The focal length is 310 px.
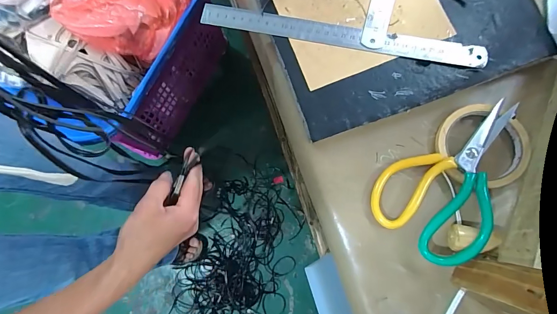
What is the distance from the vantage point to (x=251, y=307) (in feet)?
3.189

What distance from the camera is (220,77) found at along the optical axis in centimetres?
113.4

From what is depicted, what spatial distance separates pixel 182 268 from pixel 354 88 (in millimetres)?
873

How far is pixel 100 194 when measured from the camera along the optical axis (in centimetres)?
67.3

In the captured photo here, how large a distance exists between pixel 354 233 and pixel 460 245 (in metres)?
0.104

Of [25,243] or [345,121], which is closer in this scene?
[345,121]

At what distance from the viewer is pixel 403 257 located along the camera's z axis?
33.7 cm

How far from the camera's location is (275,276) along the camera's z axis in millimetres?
995

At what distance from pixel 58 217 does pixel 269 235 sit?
75.7 centimetres

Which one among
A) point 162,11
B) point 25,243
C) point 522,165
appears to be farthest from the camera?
point 162,11

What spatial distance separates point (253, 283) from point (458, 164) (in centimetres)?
80.6

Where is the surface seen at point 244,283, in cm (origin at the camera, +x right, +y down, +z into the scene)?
(-10.7, 39.5, 98.4)

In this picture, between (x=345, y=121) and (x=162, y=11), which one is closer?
(x=345, y=121)

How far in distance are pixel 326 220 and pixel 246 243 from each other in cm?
70.1

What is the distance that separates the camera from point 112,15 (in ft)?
2.237

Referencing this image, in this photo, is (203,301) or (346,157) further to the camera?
(203,301)

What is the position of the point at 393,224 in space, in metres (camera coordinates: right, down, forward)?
(0.122, 0.071, 0.331)

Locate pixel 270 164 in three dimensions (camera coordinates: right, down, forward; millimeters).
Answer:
(-26, 24, 1058)

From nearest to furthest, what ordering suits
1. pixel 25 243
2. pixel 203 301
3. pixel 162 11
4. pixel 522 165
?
pixel 522 165 → pixel 25 243 → pixel 162 11 → pixel 203 301

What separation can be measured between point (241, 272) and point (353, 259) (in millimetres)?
710

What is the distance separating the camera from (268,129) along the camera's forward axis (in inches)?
42.09

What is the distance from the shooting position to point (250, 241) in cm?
101.2

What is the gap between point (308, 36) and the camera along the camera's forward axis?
0.364m
